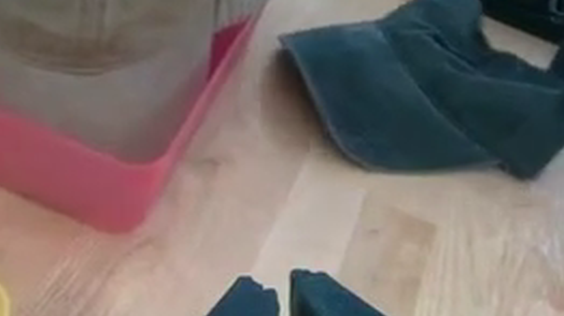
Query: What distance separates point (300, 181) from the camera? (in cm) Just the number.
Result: 46
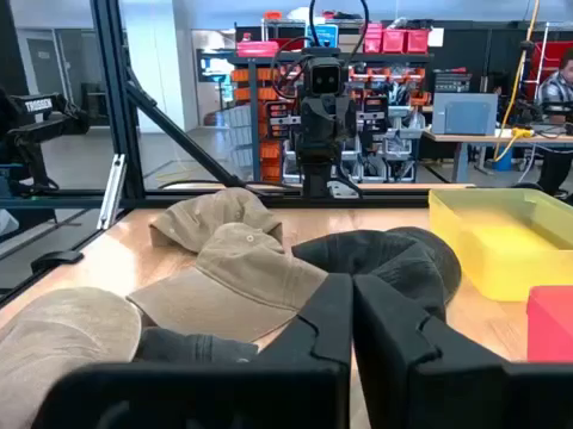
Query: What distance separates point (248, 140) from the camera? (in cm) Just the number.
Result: 322
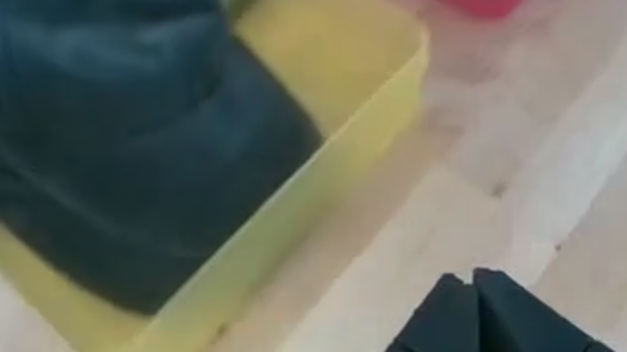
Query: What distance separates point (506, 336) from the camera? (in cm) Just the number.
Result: 8
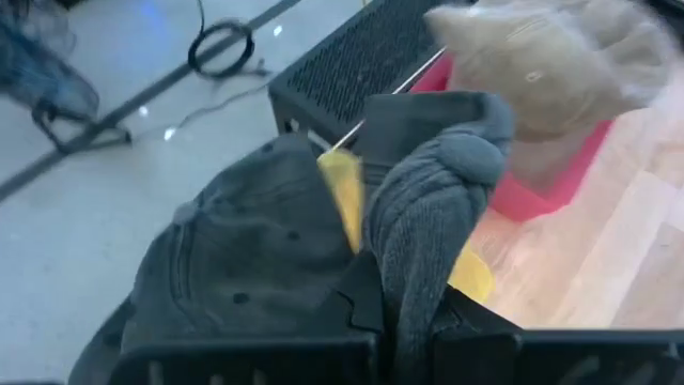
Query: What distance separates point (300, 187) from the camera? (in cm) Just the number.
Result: 24
